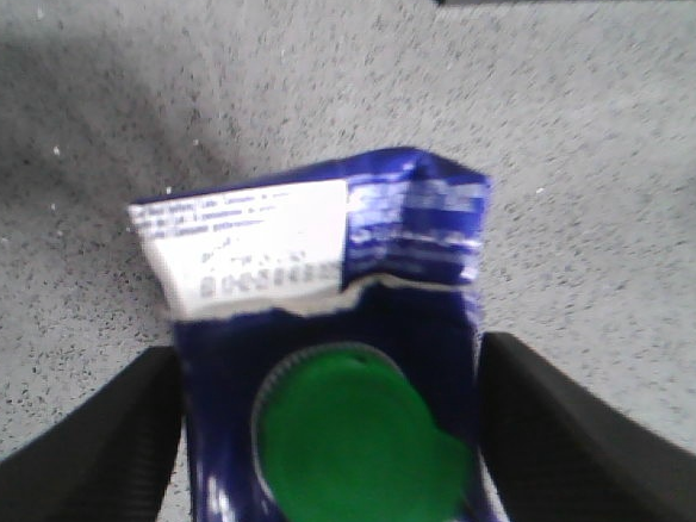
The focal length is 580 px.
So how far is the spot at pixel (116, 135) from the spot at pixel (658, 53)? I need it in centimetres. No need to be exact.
31 centimetres

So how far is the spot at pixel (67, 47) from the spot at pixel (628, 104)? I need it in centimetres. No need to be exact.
31 centimetres

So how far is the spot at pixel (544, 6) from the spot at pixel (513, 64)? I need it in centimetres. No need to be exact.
4 centimetres

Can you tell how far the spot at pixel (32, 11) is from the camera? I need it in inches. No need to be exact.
12 inches

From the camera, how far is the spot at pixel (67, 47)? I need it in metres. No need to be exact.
0.30 metres

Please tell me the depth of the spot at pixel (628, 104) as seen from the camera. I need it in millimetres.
338 millimetres

